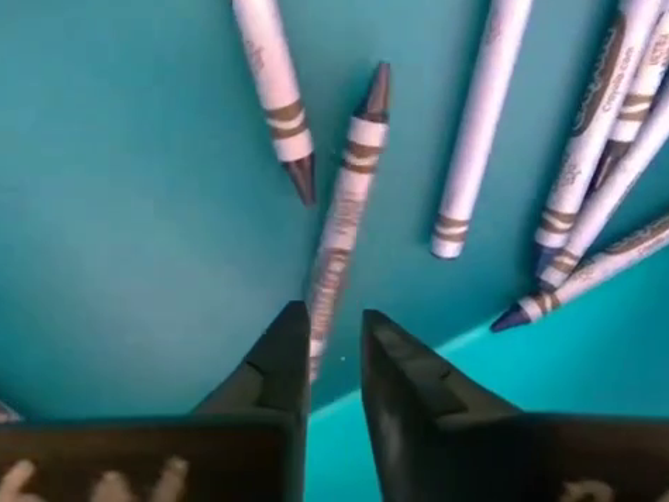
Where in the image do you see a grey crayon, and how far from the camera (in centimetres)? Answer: column 342, row 223, 11cm
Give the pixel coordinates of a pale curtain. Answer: Not visible
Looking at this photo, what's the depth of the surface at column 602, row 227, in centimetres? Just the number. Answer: 13
